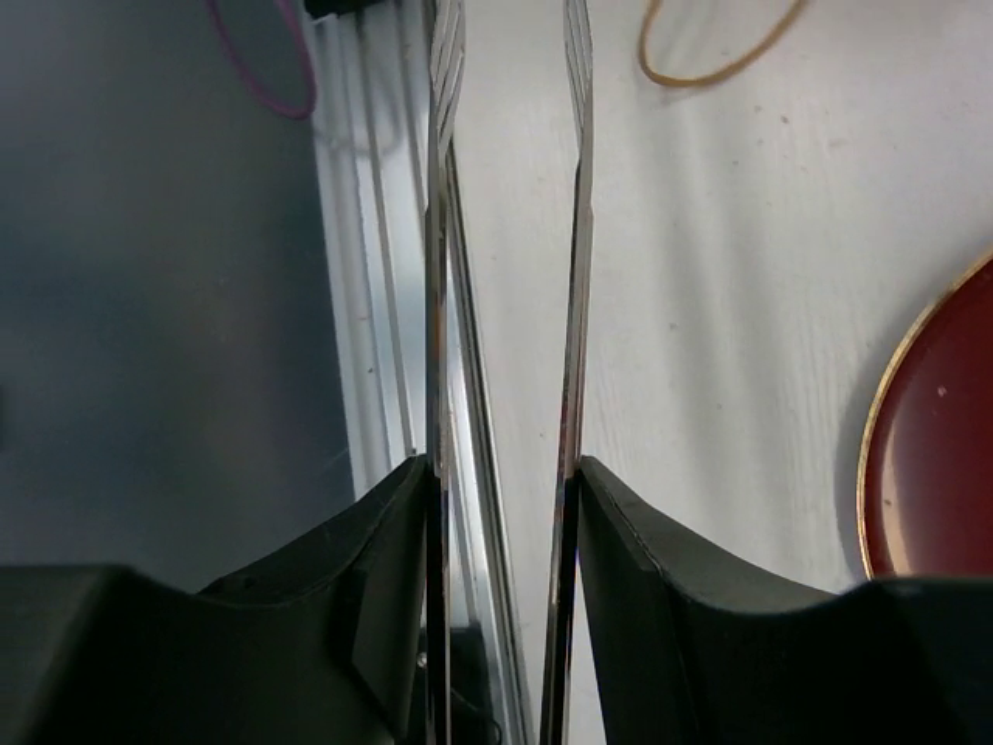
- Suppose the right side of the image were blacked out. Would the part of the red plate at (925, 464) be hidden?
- yes
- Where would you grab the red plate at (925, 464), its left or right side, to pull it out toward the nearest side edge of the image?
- right
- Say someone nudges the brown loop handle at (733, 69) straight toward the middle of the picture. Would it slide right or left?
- left
